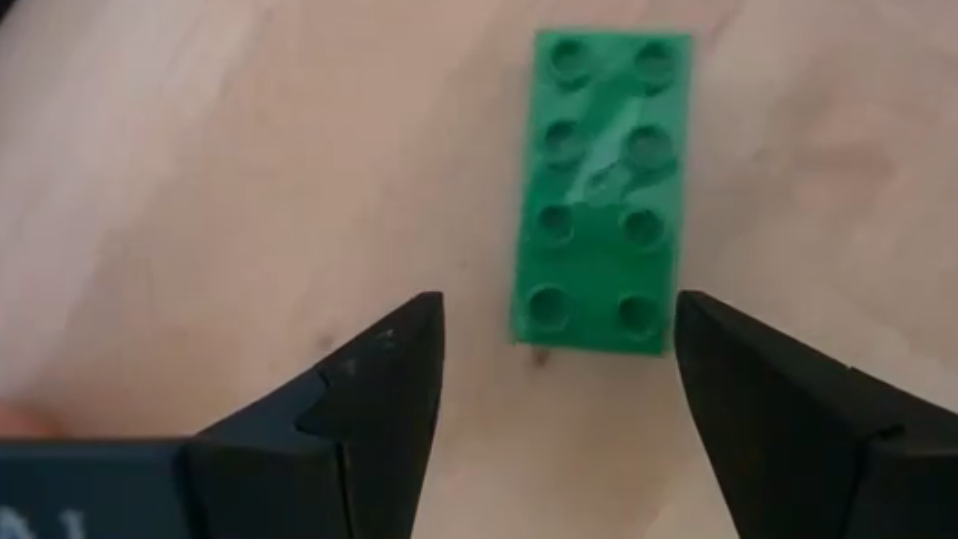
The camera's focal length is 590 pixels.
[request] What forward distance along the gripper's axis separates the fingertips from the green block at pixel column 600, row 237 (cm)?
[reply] 1.1 centimeters
